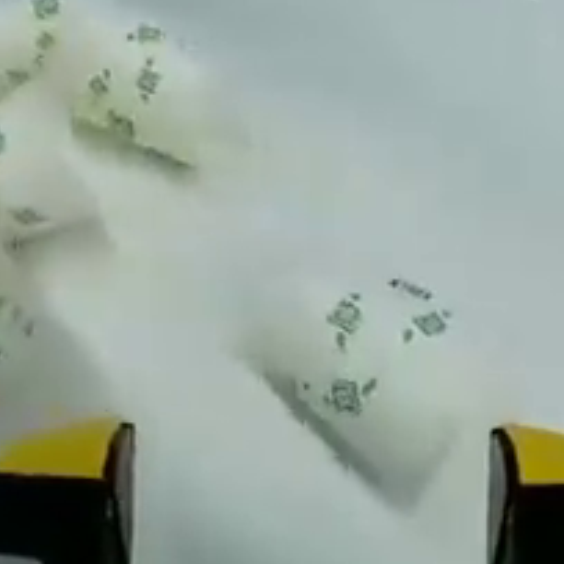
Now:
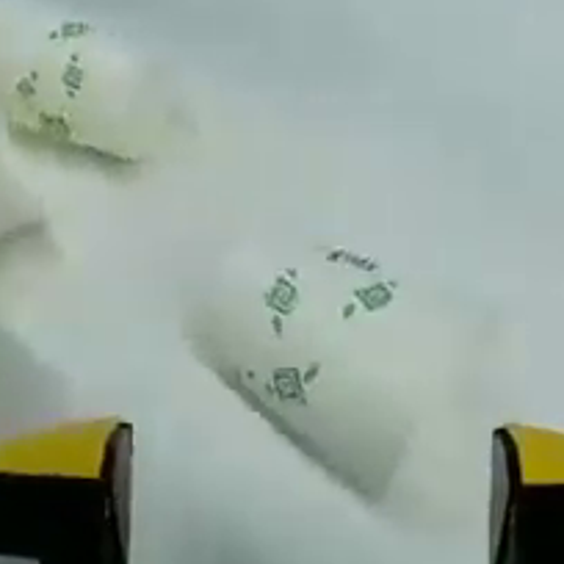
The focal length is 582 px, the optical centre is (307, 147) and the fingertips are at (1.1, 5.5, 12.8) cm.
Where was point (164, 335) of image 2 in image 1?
[216, 341]
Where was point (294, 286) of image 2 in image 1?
[358, 308]
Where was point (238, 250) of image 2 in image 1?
[293, 264]
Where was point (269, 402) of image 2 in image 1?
[323, 412]
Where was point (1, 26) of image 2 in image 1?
[70, 17]
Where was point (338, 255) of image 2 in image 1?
[397, 283]
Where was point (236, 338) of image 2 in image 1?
[294, 351]
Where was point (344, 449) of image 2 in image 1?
[386, 460]
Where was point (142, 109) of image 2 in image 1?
[212, 120]
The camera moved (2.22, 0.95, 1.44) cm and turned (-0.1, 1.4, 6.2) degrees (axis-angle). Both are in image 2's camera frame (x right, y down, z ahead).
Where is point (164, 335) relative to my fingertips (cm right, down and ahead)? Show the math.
In image 1: (216, 341)
Lens distortion: too large to triangulate
Depth by eye ≈ 22.3 cm
Right of the camera ≈ -5.8 cm
Down from the camera ≈ 7.7 cm
Offset = (right, down, depth) - fingertips = (-5.8, 7.7, 22.3) - (1.1, 5.5, 12.8) = (-6.9, 2.2, 9.5) cm
Between the fingers? no
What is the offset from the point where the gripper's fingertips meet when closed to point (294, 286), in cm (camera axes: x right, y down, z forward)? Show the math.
In image 1: (358, 308)
Lens distortion: small
Corrected for the turn = (358, 308) rotated by (0.1, -1.4, -6.2) degrees = (361, 301)
Disparity in x = 361 - 294 = 67 px
Pixels from centre = 361 - 307 = 54 px
Depth = (focal length * move right - pixels from centre * move ahead) / disparity = (582 * 2.22 - 54 * 1.44) / 67 = (1292.04 - 77.76) / 67 = 1214.28 / 67 = 18.1 cm
Right of the camera = (x - centre x) * depth / focal length = (294 - 307) * 18.1 / 582 = -0.4 cm
Down from the camera = (y - centre y) * depth / focal length = (286 - 147) * 18.1 / 582 = 4.3 cm
Offset = (right, down, depth) - fingertips = (-0.4, 4.3, 18.1) - (1.1, 5.5, 12.8) = (-1.5, -1.2, 5.3) cm
Between the fingers? no
